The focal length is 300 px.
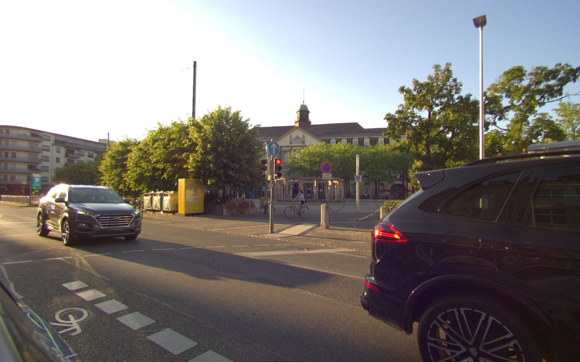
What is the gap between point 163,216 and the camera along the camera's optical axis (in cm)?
2105

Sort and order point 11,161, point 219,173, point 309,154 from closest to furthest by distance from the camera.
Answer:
point 219,173
point 309,154
point 11,161

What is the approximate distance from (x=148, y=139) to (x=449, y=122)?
21709mm

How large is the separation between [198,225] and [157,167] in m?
8.42

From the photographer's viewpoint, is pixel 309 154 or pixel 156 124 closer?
pixel 156 124

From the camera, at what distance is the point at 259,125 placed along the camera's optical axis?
2124 cm

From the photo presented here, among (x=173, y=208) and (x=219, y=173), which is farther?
(x=173, y=208)

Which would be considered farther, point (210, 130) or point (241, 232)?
point (210, 130)

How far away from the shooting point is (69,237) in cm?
827

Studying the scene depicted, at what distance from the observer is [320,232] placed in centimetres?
1235

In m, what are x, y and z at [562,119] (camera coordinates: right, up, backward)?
(23.96, 5.13, -26.03)

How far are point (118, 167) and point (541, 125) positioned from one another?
1515 inches

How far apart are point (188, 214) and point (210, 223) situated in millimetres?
4554

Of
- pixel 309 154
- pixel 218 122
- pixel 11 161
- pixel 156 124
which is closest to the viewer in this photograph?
pixel 218 122

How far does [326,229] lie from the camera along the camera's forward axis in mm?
13084

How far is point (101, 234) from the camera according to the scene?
8417 millimetres

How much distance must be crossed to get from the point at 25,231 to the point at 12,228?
214 cm

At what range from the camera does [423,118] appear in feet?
53.3

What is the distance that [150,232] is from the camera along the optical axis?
12.0 m

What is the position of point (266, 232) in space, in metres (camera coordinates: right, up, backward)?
(-0.82, -2.18, -13.00)

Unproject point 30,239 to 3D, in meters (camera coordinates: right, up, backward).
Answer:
(-7.84, -1.77, -9.25)

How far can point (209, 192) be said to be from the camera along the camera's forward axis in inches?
800

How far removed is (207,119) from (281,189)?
92.7 feet
